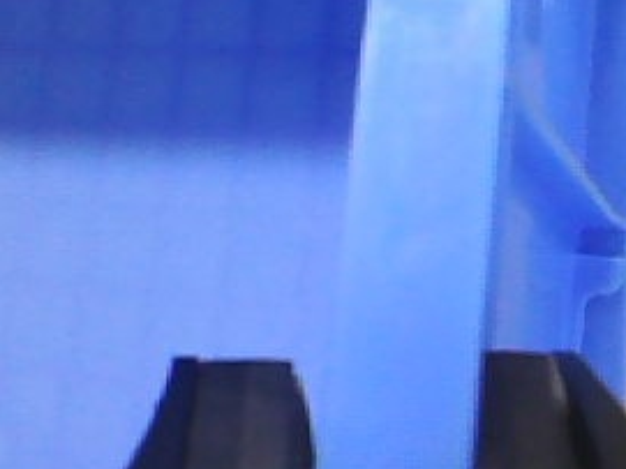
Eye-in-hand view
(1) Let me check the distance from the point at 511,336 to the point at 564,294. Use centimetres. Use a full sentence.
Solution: A straight line from the point at 511,336 to the point at 564,294 would be 6.9 centimetres long.
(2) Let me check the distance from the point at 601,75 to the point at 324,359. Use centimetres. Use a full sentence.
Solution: A straight line from the point at 601,75 to the point at 324,359 would be 11.5 centimetres long.
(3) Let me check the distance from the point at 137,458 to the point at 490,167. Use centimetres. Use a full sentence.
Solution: A straight line from the point at 137,458 to the point at 490,167 would be 4.1 centimetres long.
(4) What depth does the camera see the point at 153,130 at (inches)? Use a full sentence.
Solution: The camera sees the point at 153,130 at a depth of 11.6 inches.
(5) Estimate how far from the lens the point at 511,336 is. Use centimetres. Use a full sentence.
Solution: The range from the camera to the point at 511,336 is 17.5 centimetres.
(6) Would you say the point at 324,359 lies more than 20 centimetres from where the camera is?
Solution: yes
